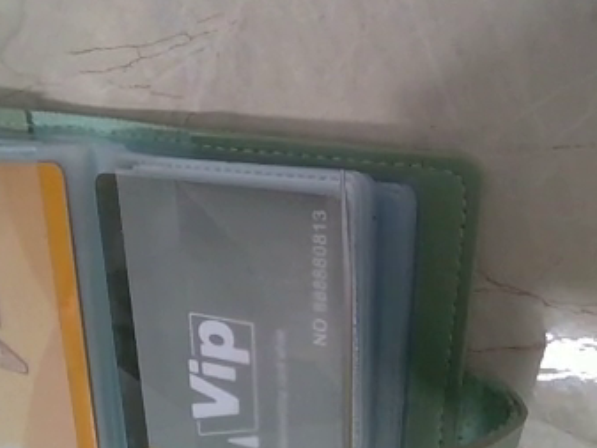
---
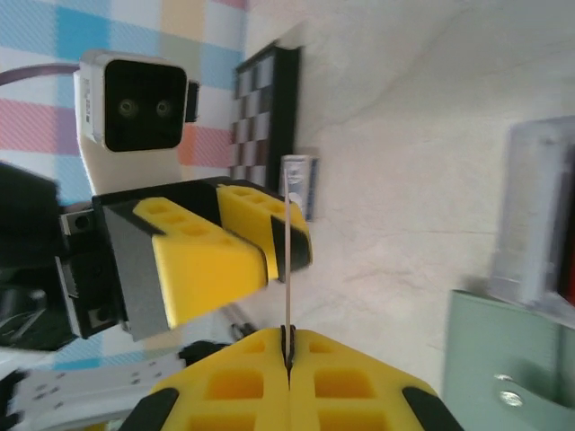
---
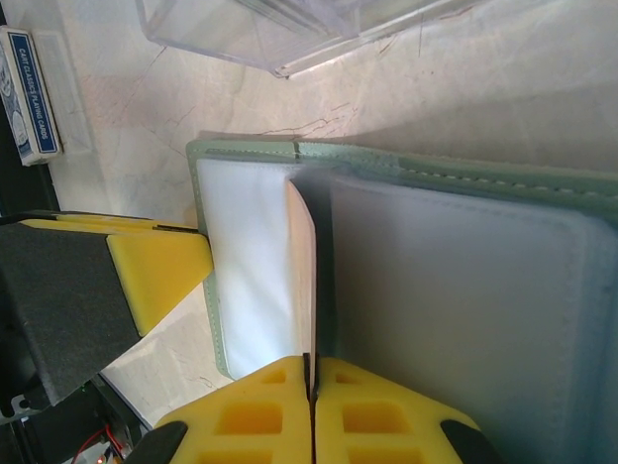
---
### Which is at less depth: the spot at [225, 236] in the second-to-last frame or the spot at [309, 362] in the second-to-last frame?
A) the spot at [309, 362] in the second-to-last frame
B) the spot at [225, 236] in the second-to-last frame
A

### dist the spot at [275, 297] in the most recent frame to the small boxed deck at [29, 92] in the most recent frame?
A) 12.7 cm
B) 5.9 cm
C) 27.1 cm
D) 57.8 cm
C

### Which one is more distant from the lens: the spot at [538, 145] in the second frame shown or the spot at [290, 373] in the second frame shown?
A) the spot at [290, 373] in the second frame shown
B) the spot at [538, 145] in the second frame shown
B

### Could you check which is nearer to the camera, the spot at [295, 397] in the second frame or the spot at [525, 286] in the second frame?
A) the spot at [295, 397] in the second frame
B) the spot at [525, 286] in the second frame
A

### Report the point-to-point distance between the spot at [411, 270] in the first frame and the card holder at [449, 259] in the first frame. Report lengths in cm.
0.7 cm

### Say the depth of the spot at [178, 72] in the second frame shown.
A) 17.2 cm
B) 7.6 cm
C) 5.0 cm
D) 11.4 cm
A

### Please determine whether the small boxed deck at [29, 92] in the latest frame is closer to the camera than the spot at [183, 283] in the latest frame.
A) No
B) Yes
A

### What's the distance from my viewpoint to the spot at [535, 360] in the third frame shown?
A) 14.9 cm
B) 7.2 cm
B

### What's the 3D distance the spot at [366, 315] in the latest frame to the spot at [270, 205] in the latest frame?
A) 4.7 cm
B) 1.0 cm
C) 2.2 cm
A

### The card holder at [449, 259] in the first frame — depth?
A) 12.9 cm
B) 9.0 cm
A

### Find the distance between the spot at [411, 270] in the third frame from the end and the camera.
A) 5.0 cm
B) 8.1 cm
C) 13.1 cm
C

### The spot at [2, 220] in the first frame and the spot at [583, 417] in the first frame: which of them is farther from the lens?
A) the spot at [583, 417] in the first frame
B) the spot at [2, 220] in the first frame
B

